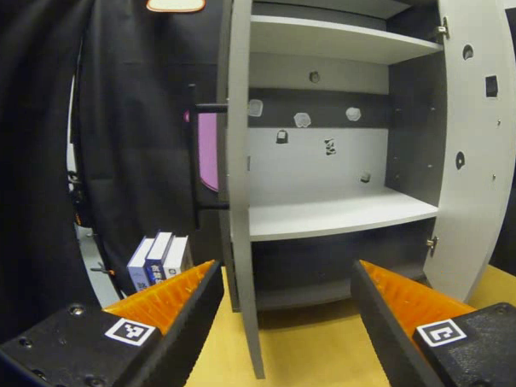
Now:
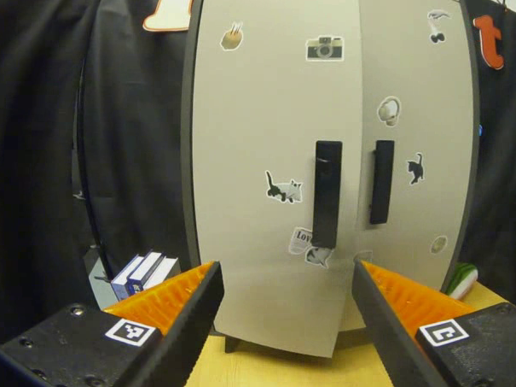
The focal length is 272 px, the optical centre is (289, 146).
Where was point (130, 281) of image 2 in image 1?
[149, 261]
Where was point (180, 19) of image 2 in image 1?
[186, 1]
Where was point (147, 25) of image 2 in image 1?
[152, 5]
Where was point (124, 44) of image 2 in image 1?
[124, 24]
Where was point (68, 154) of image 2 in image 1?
[65, 135]
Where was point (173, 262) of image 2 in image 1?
[185, 241]
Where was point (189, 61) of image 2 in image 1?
[224, 41]
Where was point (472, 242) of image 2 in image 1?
hidden
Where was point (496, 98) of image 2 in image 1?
hidden
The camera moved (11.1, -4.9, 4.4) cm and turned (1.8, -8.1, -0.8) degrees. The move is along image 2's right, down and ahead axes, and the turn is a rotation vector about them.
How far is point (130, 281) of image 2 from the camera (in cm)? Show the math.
Same point in image 1: (149, 261)
Lens distortion: too large to triangulate
Estimated depth ≈ 43.2 cm
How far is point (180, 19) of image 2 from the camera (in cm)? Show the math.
Same point in image 1: (186, 1)
Lens distortion: too large to triangulate
Estimated depth ≈ 68.5 cm
